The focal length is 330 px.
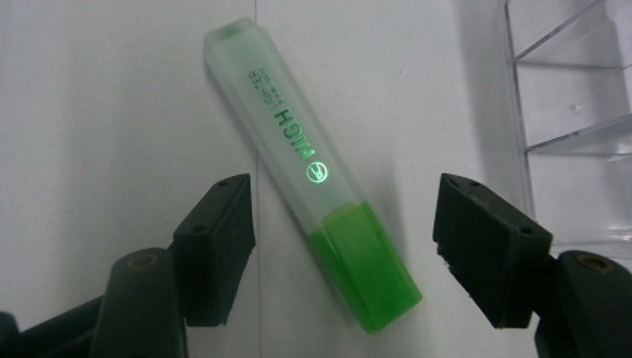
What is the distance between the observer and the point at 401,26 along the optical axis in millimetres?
143

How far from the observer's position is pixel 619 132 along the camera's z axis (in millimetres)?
110

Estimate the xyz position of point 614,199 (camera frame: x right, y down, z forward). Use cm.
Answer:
(13.2, 0.9, 14.2)

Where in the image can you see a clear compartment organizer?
(574, 112)

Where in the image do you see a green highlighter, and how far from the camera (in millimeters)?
(313, 172), 109 millimeters

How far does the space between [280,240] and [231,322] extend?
0.107 feet

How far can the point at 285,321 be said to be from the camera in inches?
4.52

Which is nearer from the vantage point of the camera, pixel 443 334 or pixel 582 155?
pixel 443 334

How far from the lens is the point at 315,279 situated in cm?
11.8

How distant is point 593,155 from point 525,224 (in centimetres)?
11.1

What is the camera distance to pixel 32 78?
4.63 inches

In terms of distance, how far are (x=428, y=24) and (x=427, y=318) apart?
124 millimetres

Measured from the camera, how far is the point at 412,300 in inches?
4.26

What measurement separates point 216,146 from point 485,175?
0.361 feet

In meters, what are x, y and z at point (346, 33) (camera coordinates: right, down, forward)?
(0.013, -0.062, 0.138)

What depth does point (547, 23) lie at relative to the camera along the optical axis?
0.153 metres

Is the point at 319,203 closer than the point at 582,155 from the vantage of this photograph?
Yes

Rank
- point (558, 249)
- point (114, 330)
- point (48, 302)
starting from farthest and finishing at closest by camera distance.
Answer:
point (558, 249), point (48, 302), point (114, 330)

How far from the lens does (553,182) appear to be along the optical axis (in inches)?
5.47
